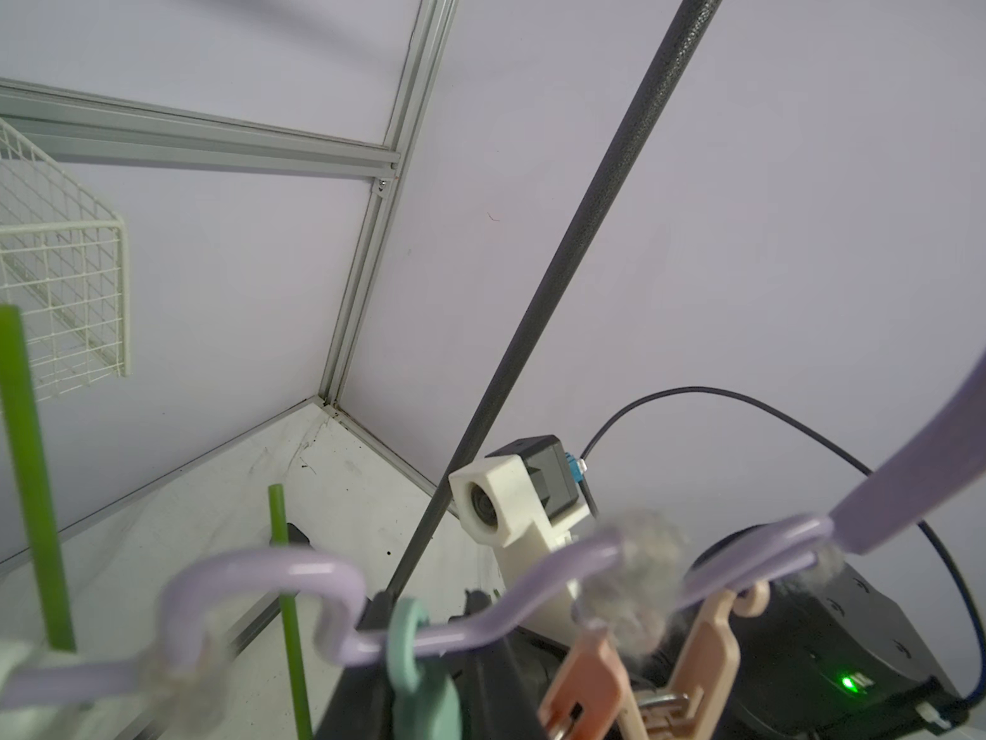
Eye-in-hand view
[INFO] finger-to-green clip gap: 2.3cm
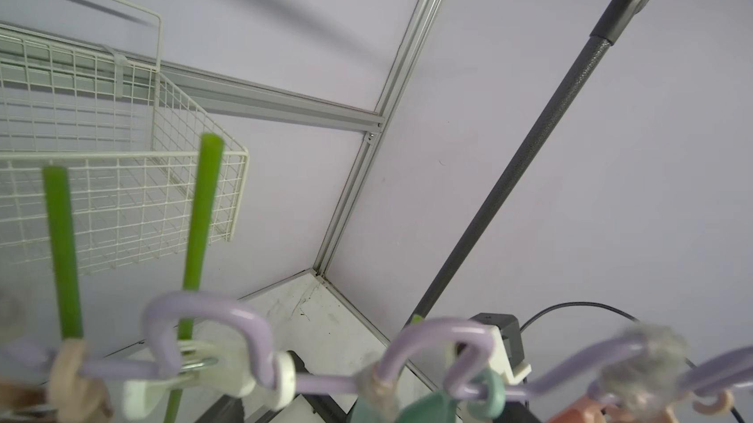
[INFO] finger-to-green clip seen at (486, 409) gap: 3.5cm
